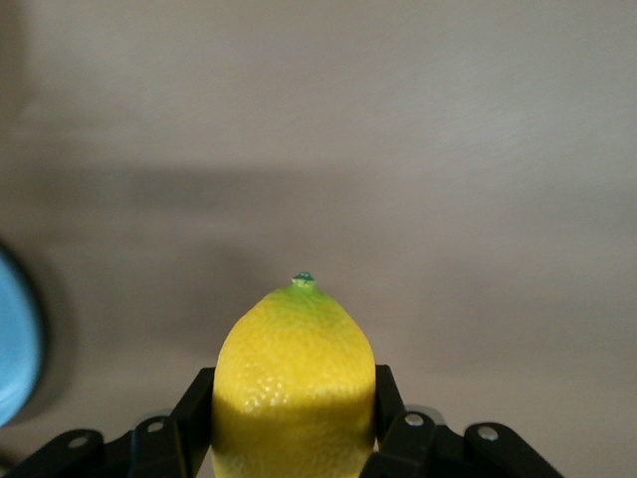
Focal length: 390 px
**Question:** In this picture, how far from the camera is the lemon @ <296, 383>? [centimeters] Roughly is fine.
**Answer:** 11 centimeters.

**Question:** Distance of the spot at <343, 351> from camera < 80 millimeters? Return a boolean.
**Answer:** False

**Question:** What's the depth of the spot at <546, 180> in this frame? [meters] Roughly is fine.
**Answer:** 0.25 meters.

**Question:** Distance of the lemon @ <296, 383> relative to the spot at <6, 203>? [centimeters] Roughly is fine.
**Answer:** 29 centimeters.

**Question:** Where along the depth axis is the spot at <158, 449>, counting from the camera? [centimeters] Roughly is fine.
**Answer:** 10 centimeters.

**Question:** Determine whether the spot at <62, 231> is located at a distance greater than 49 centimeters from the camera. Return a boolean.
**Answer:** False

